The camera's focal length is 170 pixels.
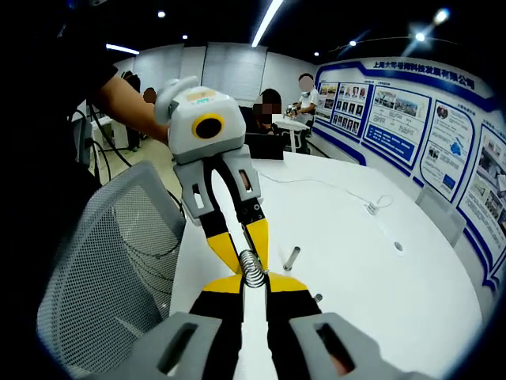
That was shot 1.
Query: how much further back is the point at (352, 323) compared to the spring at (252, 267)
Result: Roughly 0.2 ft.
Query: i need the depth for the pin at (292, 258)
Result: Roughly 0.9 ft.
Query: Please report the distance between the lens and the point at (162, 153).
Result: Roughly 8.7 ft.
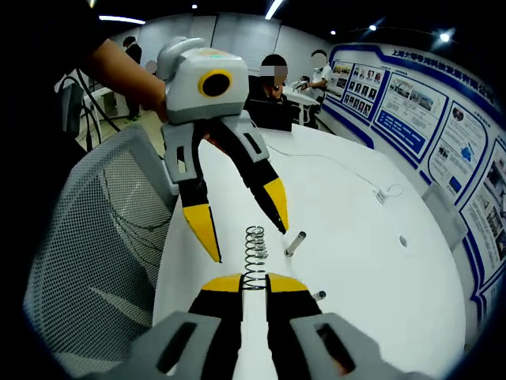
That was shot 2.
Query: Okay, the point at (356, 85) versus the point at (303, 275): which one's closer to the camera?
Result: The point at (303, 275).
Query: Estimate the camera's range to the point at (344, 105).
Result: Roughly 9.6 ft.
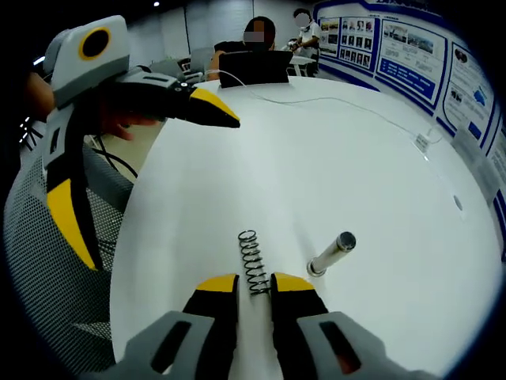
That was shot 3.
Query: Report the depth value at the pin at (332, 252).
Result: Roughly 0.3 ft.
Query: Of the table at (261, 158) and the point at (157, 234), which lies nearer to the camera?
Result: The point at (157, 234).
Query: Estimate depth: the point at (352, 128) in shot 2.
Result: Roughly 9.1 ft.
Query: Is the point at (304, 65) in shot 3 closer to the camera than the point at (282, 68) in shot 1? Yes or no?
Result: Yes.
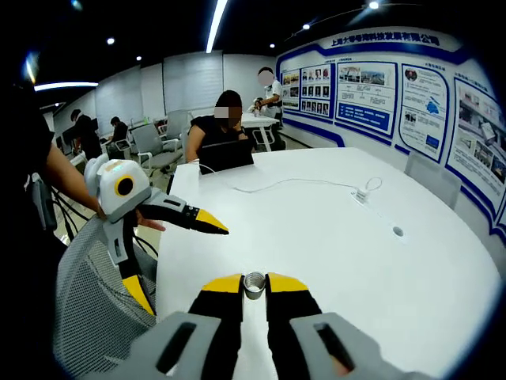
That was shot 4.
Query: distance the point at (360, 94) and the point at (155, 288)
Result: Roughly 9.4 ft.
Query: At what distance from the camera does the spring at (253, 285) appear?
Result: Roughly 0.4 ft.
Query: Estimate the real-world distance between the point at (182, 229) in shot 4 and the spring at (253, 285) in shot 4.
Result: Roughly 1.0 ft.
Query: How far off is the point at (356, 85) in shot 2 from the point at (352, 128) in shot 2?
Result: Roughly 3.2 ft.
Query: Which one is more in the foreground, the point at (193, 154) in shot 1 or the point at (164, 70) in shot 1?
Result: The point at (193, 154) in shot 1.
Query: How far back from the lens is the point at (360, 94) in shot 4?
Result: Roughly 5.8 ft.
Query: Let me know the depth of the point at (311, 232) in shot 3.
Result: Roughly 0.5 ft.
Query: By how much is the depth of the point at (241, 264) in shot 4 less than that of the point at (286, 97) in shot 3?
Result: 0.2 ft.
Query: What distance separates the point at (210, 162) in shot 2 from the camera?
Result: Roughly 1.3 ft.
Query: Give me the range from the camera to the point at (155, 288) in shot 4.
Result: Roughly 0.9 ft.
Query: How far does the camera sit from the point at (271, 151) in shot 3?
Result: Roughly 0.7 ft.
